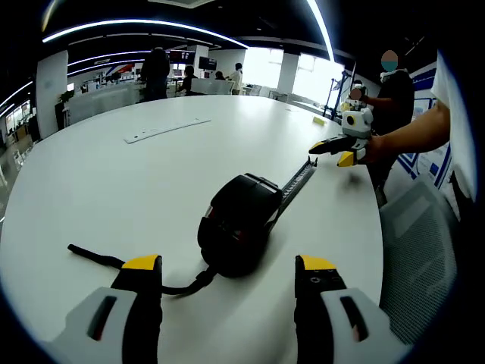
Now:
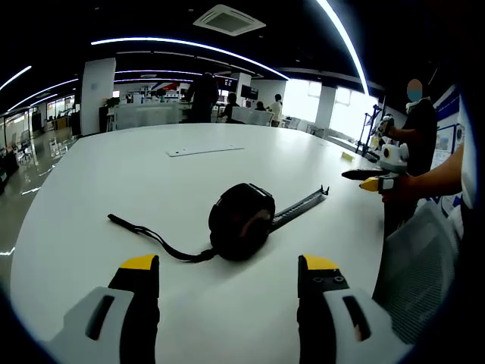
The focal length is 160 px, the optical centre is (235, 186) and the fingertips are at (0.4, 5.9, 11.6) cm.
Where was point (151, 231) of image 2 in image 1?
[120, 261]
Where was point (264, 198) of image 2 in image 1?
[274, 195]
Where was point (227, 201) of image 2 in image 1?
[222, 207]
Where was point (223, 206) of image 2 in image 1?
[217, 217]
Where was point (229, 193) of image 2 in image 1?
[222, 195]
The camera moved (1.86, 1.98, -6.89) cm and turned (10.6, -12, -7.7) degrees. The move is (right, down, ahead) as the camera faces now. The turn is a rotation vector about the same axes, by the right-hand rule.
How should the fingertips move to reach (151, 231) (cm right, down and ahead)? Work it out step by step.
Match in image 1: (120, 261)
Lens distortion: too large to triangulate
Depth ~ 18.7 cm
Right of the camera ~ -11.2 cm
Down from the camera ~ 6.1 cm
From the fingertips = (right, down, depth) - fingertips = (-11.2, 6.1, 18.7) - (0.4, 5.9, 11.6) = (-11.6, 0.2, 7.1) cm
Between the fingers? no
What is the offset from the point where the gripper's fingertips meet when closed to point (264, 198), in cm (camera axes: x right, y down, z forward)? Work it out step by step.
Match in image 1: (274, 195)
Lens distortion: small
With the camera's turn undone = (274, 195) rotated by (-10.6, 12, 7.7) degrees = (310, 236)
Parallax in x = 310 - 264 = 46 px
Pixels from centre = 310 - 235 = 75 px
Depth = (focal length * move right - pixels from centre * move ahead) / parallax = (160 * 1.86 - 75 * (-6.89)) / 46 = (297.6 - (-516.75)) / 46 = 814.35 / 46 = 17.7 cm
Right of the camera = (x - centre x) * depth / focal length = (264 - 235) * 17.7 / 160 = 3.2 cm
Down from the camera = (y - centre y) * depth / focal length = (198 - 186) * 17.7 / 160 = 1.3 cm
From the fingertips = (right, down, depth) - fingertips = (3.2, 1.3, 17.7) - (0.4, 5.9, 11.6) = (2.8, -4.6, 6.1) cm
Between the fingers? no
